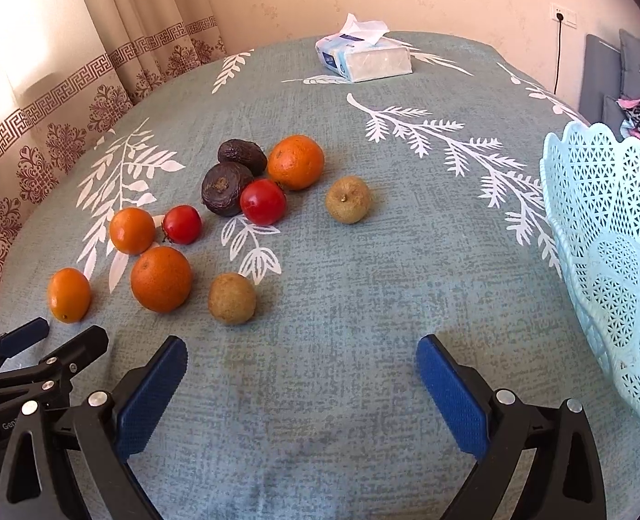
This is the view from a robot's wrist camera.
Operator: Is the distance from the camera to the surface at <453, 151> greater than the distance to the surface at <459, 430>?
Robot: Yes
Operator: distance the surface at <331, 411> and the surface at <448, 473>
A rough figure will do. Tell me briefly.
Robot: I get 6 cm.
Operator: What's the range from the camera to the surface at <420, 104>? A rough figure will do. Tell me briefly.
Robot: That's 25 cm.
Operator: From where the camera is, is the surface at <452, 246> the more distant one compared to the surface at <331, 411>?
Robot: Yes
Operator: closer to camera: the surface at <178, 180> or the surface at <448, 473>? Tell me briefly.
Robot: Should be the surface at <448, 473>.
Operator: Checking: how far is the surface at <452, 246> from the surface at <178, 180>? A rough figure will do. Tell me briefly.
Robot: Straight line: 24 cm.
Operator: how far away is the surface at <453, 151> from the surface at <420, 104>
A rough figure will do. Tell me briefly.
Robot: approx 9 cm
